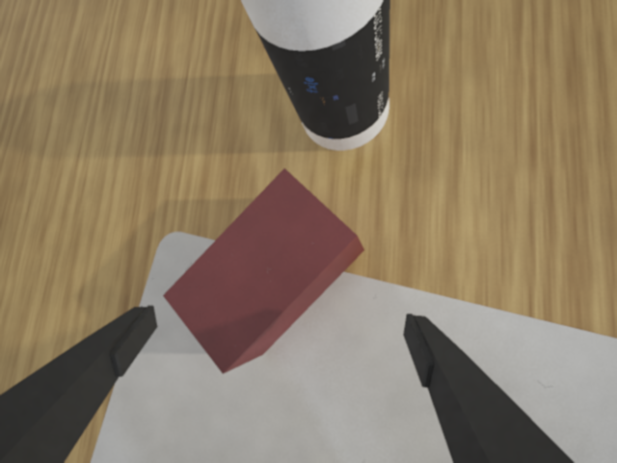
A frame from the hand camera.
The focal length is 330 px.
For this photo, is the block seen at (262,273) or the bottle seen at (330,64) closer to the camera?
Should be the bottle.

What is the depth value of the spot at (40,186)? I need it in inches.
It's 9.9 in away.

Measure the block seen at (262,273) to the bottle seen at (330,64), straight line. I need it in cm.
They're about 8.9 cm apart.

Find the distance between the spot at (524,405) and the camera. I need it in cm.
Looks like 15.5 cm.

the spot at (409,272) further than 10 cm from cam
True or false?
true

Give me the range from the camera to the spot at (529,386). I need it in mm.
Approximately 156 mm.

